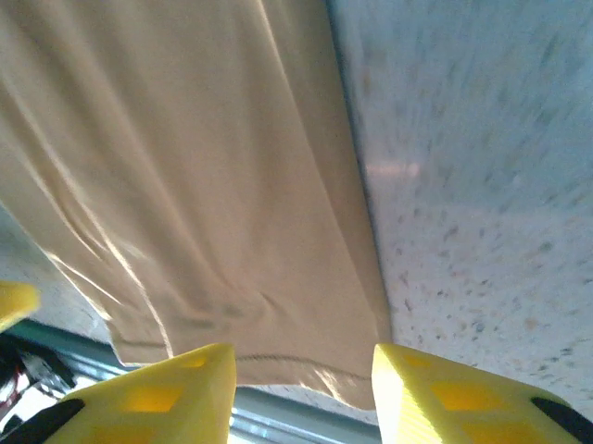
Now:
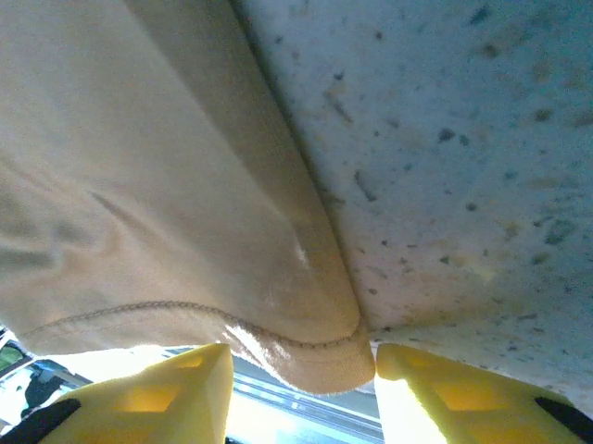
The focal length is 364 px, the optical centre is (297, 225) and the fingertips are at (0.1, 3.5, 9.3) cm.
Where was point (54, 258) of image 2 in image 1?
[215, 324]
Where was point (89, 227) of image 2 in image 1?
[246, 309]
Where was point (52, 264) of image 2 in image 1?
[213, 327]
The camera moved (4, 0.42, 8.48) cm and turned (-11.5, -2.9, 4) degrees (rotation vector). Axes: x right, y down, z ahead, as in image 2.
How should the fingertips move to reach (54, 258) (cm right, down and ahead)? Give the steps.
Match in image 1: (215, 324)
Lens distortion: small
Without the rotation = (215, 324) rotated by (11.5, 2.9, -4) degrees = (241, 253)
Parallax in x = 241 - 54 = 187 px
Pixels from centre = 241 - 297 = -56 px
Depth = (focal length * move right - pixels from centre * move ahead) / parallax = (364 * 4 - (-56) * 8.48) / 187 = (1456 - (-474.88)) / 187 = 1930.88 / 187 = 10.3 cm
Right of the camera: about -7.0 cm
Down from the camera: about 1.0 cm
Offset = (right, down, depth) - fingertips = (-7.0, 1.0, 10.3) - (0.1, 3.5, 9.3) = (-7.1, -2.5, 1.0) cm
Would the fingertips close on that exact spot? no
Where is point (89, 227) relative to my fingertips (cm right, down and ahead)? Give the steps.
Match in image 1: (246, 309)
Lens distortion: small
Without the rotation = (246, 309) rotated by (11.5, 2.9, -4) degrees = (269, 237)
Parallax in x = 269 - 89 = 180 px
Pixels from centre = 269 - 297 = -28 px
Depth = (focal length * move right - pixels from centre * move ahead) / parallax = (364 * 4 - (-28) * 8.48) / 180 = (1456 - (-237.44)) / 180 = 1693.44 / 180 = 9.4 cm
Right of the camera = (x - centre x) * depth / focal length = (89 - 297) * 9.4 / 364 = -5.4 cm
Down from the camera = (y - centre y) * depth / focal length = (227 - 225) * 9.4 / 364 = 0.1 cm
Offset = (right, down, depth) - fingertips = (-5.4, 0.1, 9.4) - (0.1, 3.5, 9.3) = (-5.5, -3.4, 0.1) cm
Would the fingertips close on that exact spot? no
